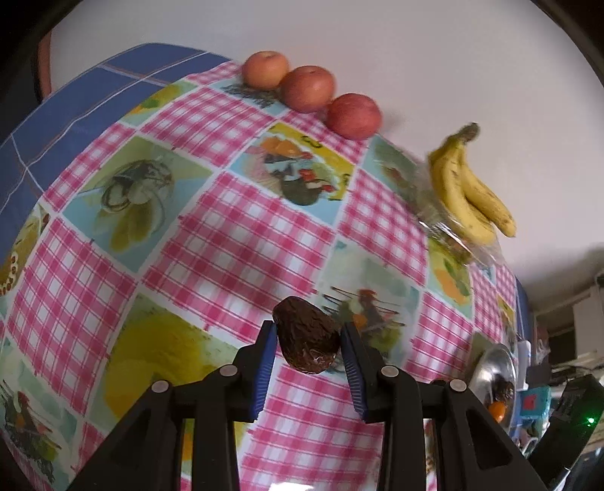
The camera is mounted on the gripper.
how far is the spot at (125, 253) from the spot at (229, 433) in real life
(in m) Number only. 0.162
how far is the spot at (139, 239) from the spot at (493, 180) in real life
(in m) Number only. 0.533
how far is the spot at (230, 331) from the spot at (133, 218) in real life
(in m) Number only. 0.124
What's the z-distance of the spot at (125, 253) from the camera, in m? Number only. 0.140
